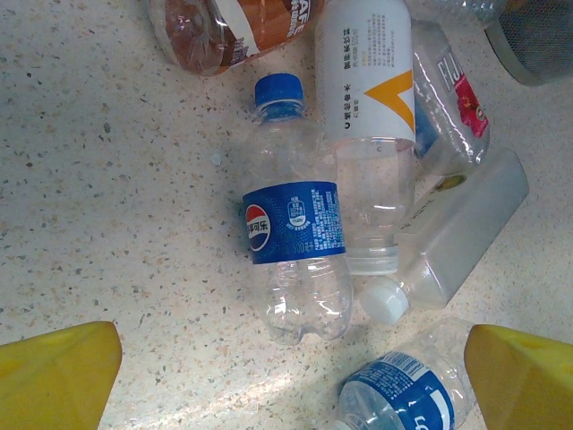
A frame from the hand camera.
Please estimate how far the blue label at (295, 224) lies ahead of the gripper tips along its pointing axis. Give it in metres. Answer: 0.095 metres.
